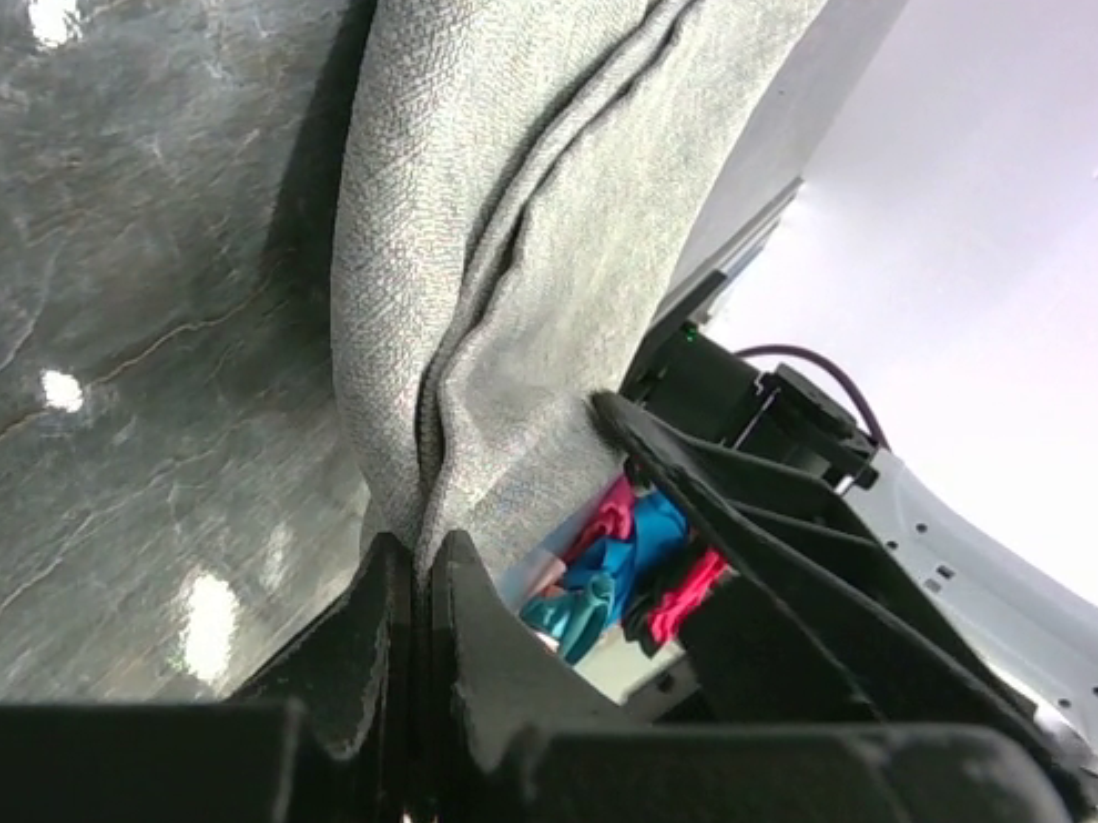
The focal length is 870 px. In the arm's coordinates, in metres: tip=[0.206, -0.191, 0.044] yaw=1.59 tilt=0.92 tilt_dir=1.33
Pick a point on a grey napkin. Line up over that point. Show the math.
Grey napkin: pixel (577, 52)
Going straight down, the gripper lands at: (354, 488)
Error right in the image ≈ 0.093 m
Error up in the image ≈ 0.023 m
Image right, in the arm's axes = (cos(yaw), sin(yaw)) = (cos(1.59), sin(1.59)) = (-0.019, 1.000)
Image up, in the arm's axes = (-sin(yaw), cos(yaw)) = (-1.000, -0.019)
Move = error right × image right + error up × image up = 0.093 × (-0.019, 1.000) + 0.023 × (-1.000, -0.019) = (-0.025, 0.093) m
New position = tip + move = (0.206, -0.191) + (-0.025, 0.093) = (0.181, -0.098) m
Length of the move = √((-0.025)² + 0.093²) = 0.096 m
Already lined up (within 0.02 m)? 0.096 ≥ 0.02, so no
